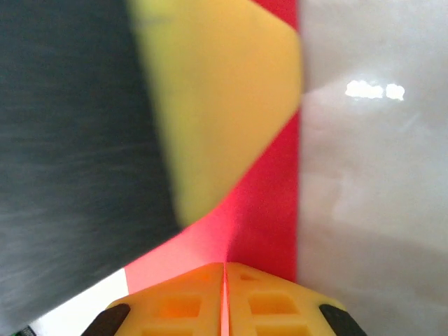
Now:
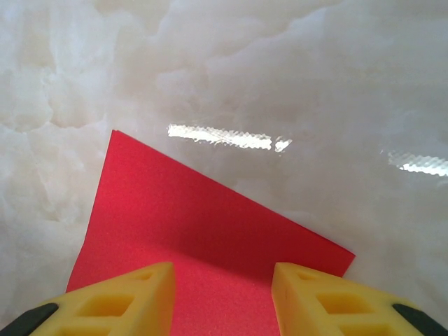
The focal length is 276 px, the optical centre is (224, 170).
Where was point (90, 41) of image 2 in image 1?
out of view
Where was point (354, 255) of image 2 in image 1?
moved
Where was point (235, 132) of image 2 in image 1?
out of view
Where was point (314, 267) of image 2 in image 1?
on the gripper
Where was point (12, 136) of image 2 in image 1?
out of view
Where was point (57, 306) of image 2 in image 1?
on the gripper
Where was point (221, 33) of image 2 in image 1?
out of view
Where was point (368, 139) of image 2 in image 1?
out of view
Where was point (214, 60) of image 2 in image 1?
out of view
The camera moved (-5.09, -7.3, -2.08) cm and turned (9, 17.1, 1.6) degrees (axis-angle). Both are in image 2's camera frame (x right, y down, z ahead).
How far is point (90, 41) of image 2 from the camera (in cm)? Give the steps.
In image 1: out of view, so can't triangulate
Depth ≈ 10.2 cm
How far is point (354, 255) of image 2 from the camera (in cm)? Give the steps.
In image 1: it moved, so can't triangulate
Depth ≈ 8.3 cm
